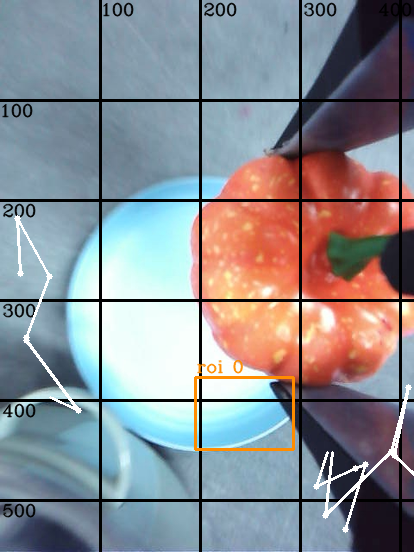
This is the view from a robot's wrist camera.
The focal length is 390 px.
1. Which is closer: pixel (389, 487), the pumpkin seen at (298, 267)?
Pixel (389, 487)
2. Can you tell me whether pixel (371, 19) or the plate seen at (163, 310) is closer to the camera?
Pixel (371, 19)
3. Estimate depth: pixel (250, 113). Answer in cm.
~34.2 centimetres
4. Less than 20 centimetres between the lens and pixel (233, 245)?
Yep
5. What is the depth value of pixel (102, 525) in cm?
~16.4 centimetres
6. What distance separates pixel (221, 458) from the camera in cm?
~30.1 centimetres
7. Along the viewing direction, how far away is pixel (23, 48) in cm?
~34.1 centimetres
